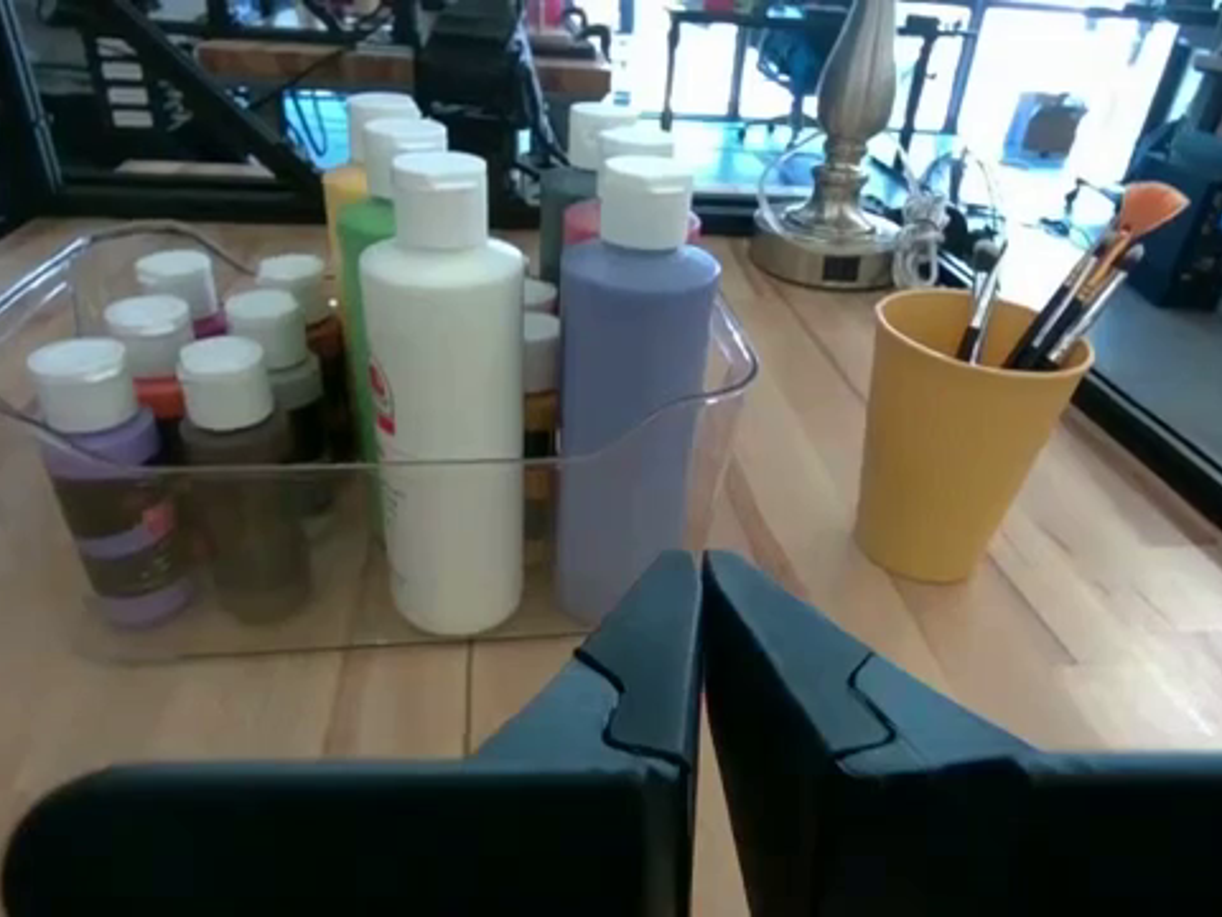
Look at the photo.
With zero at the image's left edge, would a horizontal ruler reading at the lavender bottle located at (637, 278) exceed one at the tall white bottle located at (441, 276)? yes
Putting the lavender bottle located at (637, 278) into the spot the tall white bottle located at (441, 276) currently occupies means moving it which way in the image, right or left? left
